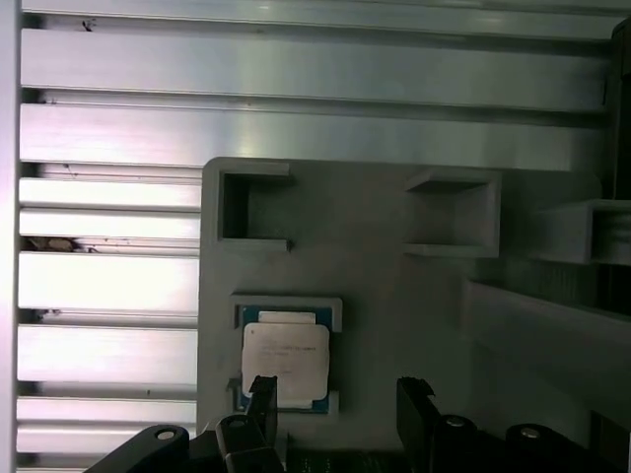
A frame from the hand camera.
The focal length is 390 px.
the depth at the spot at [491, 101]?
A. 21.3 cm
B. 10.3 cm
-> A
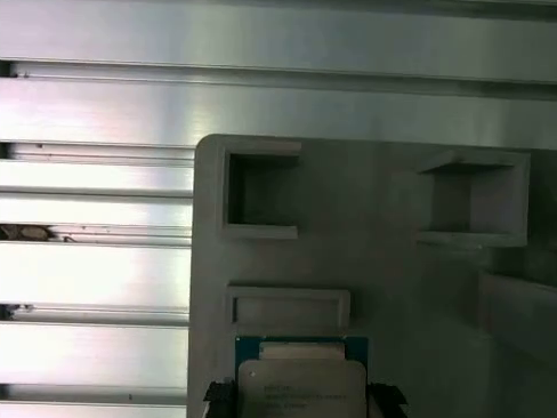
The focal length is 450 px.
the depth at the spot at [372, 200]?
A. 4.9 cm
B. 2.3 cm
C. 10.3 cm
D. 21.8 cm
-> D
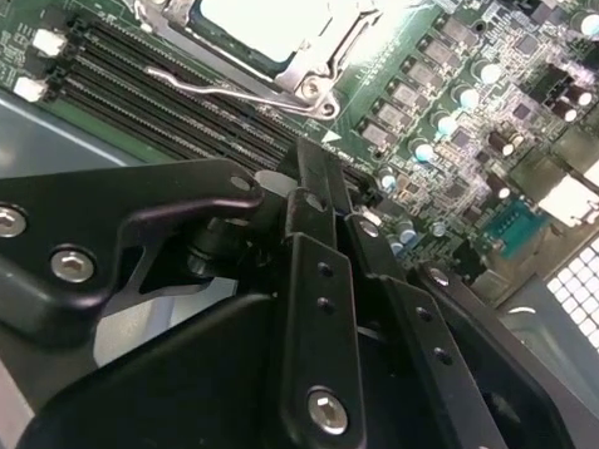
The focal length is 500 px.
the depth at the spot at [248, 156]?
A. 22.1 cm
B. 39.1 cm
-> A
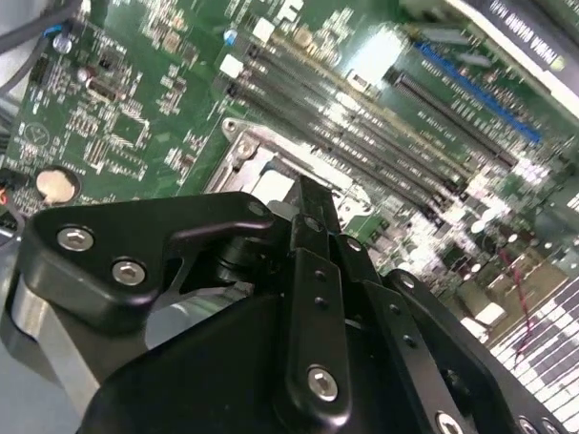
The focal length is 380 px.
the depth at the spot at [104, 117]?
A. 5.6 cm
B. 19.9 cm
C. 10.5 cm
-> B
